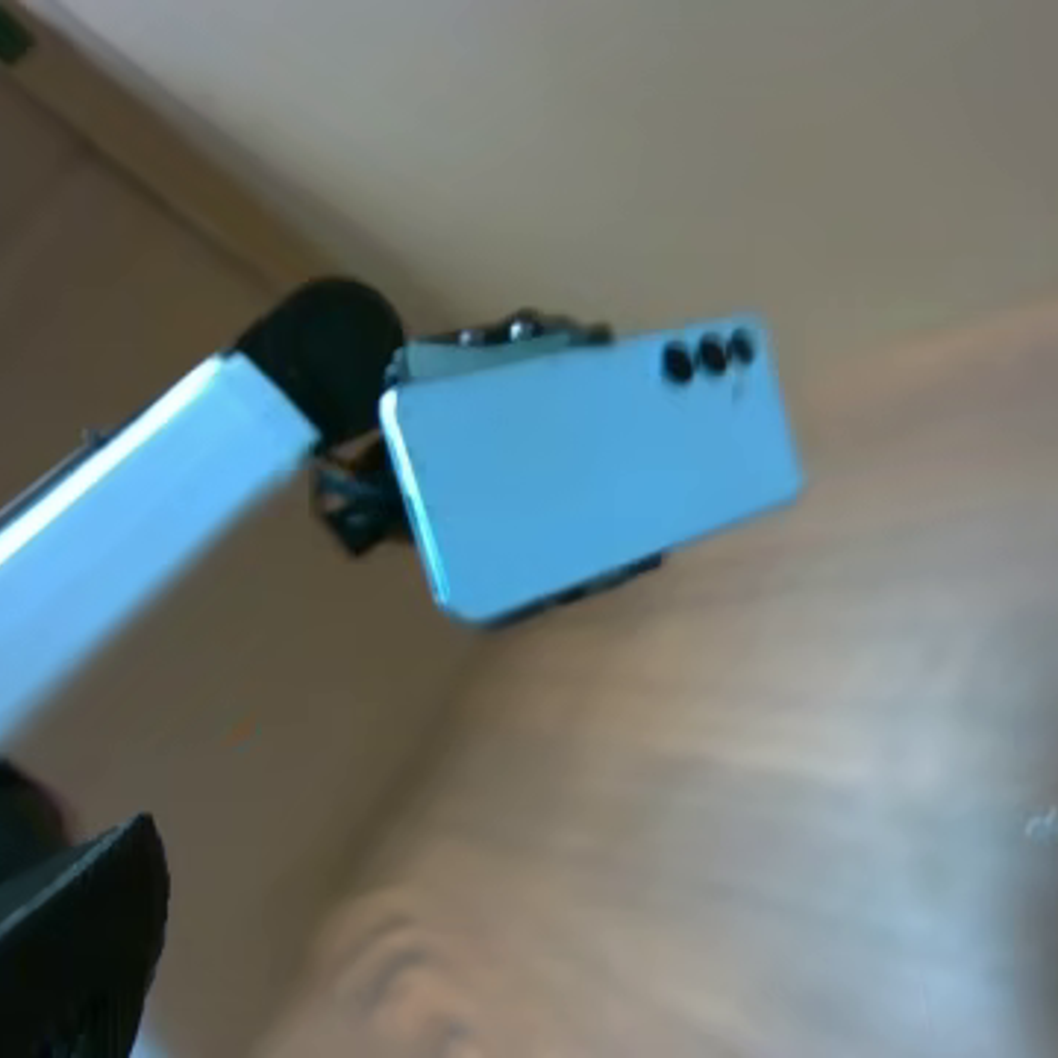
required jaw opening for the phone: 7.3 centimeters.
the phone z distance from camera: 30.4 centimeters.
